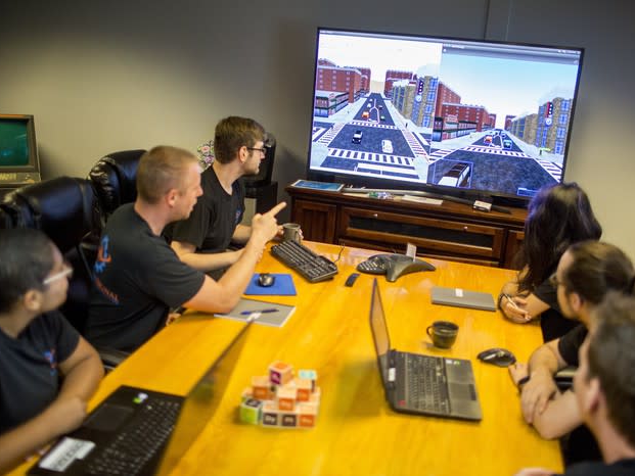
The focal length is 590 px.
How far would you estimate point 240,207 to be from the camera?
9.57 ft

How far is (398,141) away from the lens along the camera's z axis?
13.1 feet

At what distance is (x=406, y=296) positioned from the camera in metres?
2.28

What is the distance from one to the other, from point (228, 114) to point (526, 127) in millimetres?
2118

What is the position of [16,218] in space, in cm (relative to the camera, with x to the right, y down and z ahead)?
(-89, -6, 175)

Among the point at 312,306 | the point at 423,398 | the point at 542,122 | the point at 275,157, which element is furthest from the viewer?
the point at 275,157

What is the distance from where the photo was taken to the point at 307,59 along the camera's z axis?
4.22 m

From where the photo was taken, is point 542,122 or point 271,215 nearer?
point 271,215

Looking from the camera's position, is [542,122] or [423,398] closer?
[423,398]

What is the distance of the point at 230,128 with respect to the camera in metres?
2.66

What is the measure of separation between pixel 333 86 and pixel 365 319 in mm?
2345

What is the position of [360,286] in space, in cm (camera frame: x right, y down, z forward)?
(17, 19, 233)

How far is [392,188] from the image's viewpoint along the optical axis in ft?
13.6

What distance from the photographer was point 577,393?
1122mm

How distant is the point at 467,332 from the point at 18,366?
1356 mm

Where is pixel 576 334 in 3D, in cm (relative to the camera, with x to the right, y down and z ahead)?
(80, 30, 181)

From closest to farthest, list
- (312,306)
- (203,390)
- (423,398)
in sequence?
(203,390)
(423,398)
(312,306)

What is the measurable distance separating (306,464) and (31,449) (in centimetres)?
57

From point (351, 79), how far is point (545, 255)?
7.09 ft

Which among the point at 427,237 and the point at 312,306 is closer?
the point at 312,306

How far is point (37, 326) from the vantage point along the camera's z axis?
1476mm

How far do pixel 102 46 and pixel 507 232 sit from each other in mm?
3268

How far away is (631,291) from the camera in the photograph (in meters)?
1.59
